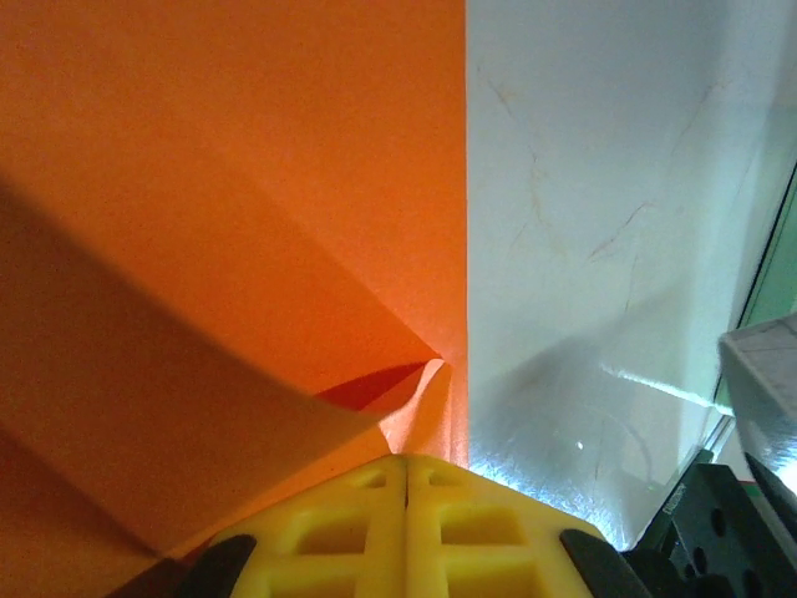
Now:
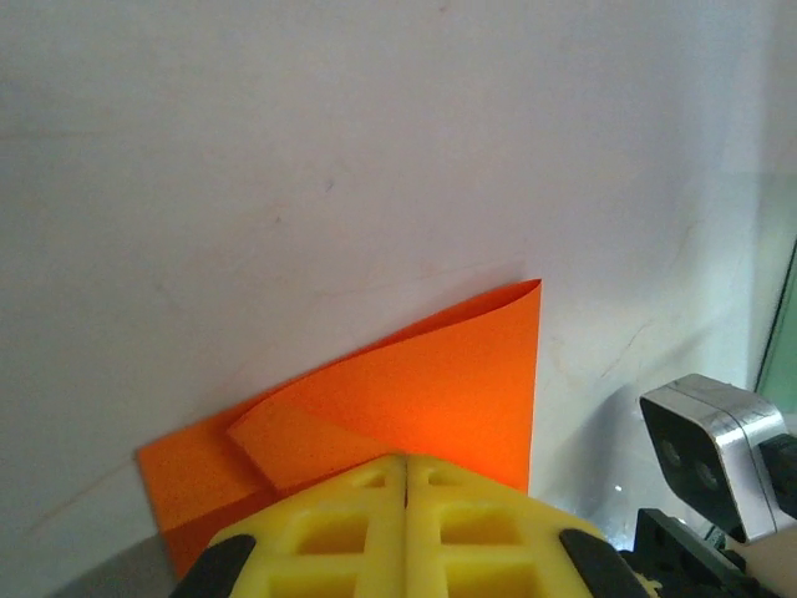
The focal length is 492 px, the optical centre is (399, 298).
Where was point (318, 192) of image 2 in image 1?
out of view
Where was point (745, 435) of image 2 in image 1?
out of view
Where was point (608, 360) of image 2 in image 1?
[601, 235]
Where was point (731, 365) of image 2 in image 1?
[718, 305]
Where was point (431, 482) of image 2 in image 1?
on the gripper
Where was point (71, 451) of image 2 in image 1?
out of view
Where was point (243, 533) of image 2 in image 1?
on the gripper
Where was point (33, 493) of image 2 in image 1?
out of view
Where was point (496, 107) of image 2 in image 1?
out of view
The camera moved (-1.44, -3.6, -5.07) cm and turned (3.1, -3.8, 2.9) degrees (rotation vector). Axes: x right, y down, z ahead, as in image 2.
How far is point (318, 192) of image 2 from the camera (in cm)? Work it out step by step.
Same point in image 1: out of view, so can't triangulate
Depth by eye: about 8.1 cm
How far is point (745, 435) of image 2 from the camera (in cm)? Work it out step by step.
Same point in image 1: out of view, so can't triangulate
Depth by eye: about 14.0 cm
